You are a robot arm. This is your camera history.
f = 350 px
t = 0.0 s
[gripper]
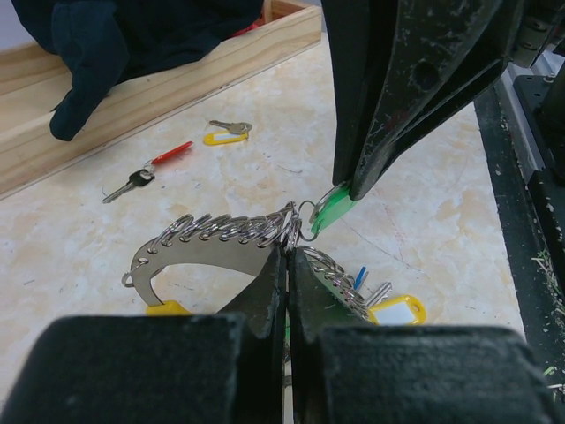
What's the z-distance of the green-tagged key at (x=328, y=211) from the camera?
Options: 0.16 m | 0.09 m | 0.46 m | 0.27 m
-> 0.16 m
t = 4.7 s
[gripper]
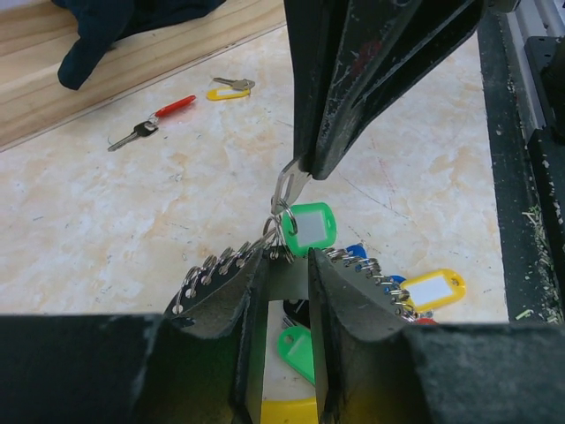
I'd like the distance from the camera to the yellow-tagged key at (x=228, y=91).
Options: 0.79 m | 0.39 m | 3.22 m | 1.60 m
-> 0.39 m
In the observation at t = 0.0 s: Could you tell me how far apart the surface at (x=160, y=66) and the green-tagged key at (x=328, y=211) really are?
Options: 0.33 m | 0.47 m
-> 0.33 m
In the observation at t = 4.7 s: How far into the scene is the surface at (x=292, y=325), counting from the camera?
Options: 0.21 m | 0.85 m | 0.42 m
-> 0.21 m
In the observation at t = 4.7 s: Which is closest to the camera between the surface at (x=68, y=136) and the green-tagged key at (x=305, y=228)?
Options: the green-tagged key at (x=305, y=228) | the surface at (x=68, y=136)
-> the green-tagged key at (x=305, y=228)
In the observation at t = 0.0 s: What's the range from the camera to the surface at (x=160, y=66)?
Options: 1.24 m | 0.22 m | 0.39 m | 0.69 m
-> 0.39 m
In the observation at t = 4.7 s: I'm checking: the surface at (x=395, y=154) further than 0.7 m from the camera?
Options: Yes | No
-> No
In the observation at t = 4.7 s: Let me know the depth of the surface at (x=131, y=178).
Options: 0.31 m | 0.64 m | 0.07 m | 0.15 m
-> 0.31 m
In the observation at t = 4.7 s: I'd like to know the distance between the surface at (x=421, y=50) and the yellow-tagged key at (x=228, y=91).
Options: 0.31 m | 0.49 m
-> 0.31 m
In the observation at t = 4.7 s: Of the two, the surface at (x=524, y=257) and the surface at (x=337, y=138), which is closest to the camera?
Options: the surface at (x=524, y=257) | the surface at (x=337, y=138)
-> the surface at (x=337, y=138)
